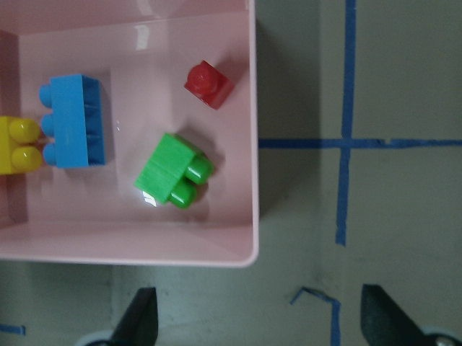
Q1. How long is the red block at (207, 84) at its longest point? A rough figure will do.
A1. 2 inches

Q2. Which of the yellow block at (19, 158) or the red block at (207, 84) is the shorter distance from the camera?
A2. the red block

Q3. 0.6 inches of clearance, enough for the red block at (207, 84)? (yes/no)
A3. no

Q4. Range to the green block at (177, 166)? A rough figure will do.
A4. 13 inches

